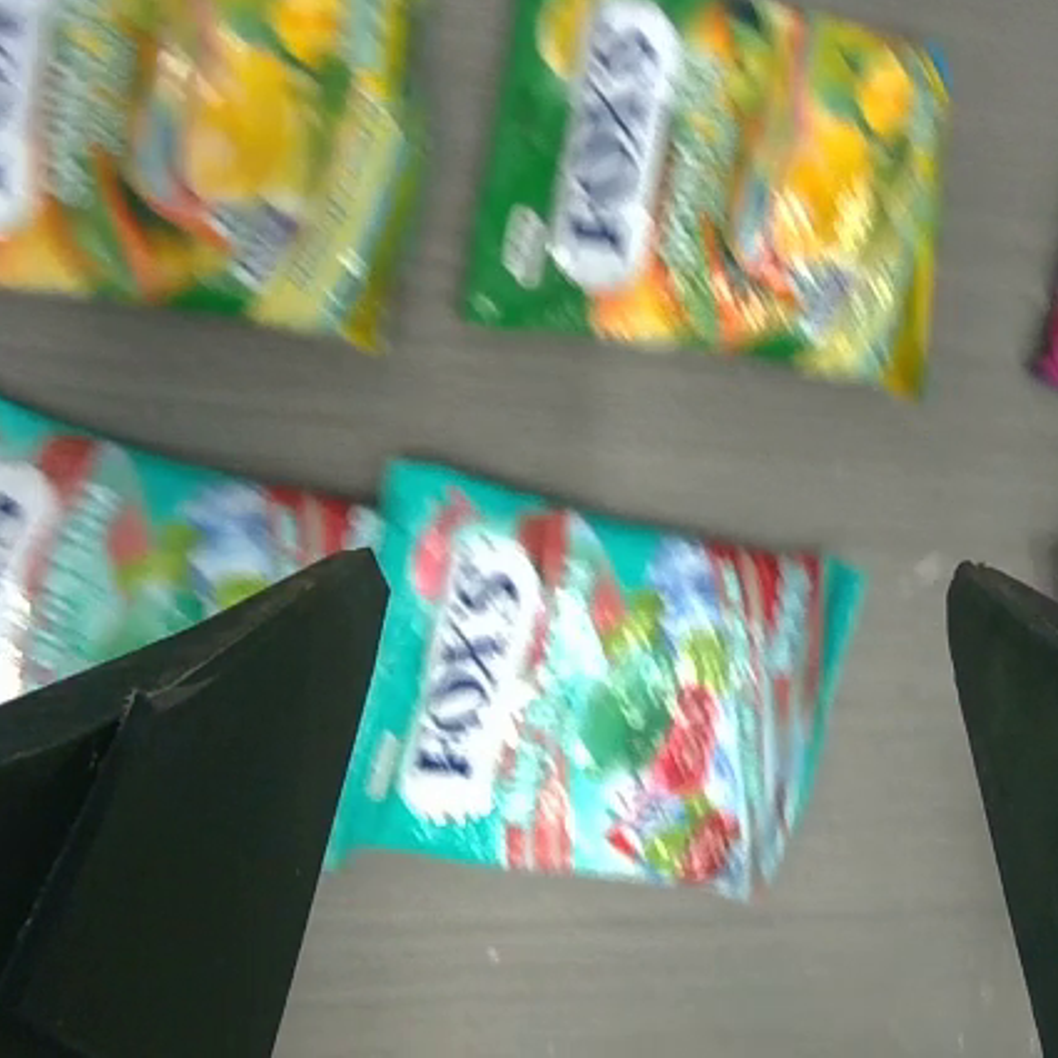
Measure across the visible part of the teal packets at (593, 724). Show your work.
Physical size ≈ 12.9 cm
Opposite edges: (572, 872), (624, 520)
Size in the image = √((624 − 572)² + (872 − 520)²) = 356 px
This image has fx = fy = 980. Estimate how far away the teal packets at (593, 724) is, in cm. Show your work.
Depth = focal length × physical size / size in the image = 980 × 12.9 / 356 = 35.5 cm
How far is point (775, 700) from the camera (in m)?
0.364
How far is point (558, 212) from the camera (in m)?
0.341
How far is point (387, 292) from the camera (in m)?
0.343
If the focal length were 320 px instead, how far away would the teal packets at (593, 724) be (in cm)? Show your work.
Depth = focal length × physical size / size in the image = 320 × 12.9 / 356 = 11.6 cm
